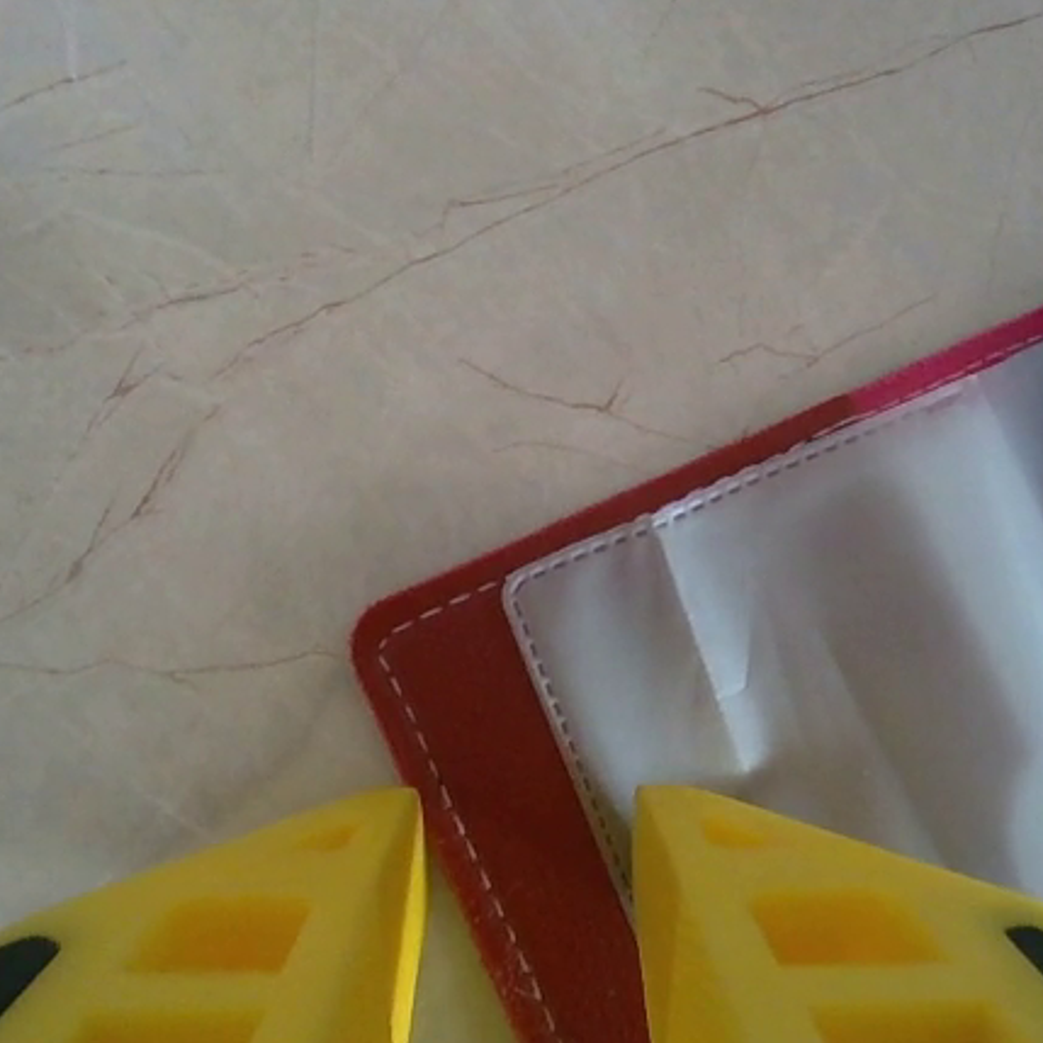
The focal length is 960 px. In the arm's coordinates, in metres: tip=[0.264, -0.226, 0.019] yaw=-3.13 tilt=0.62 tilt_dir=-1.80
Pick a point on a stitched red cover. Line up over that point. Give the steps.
Stitched red cover: at (436, 655)
Spot straight below the gripper: (518, 830)
Gap right in the picture ≈ -0.009 m
Gap up in the picture ≈ 0.017 m
Picture right, in the arm's axes = (cos(yaw), sin(yaw)) = (cos(-3.13), sin(-3.13)) = (-1.000, -0.012)
Picture up, in the arm's axes = (-sin(yaw), cos(yaw)) = (0.012, -1.000)
Move = gap right · picture right + gap up · picture up = -0.009 · (-1.000, -0.012) + 0.017 · (0.012, -1.000) = (0.009, -0.017) m
Target = tip + move = (0.264, -0.226) + (0.009, -0.017) = (0.273, -0.243) m
Length of the move = √(0.009² + (-0.017)²) = 0.019 m
Lined up already (within 0.02 m)? 0.019 < 0.02, so yes
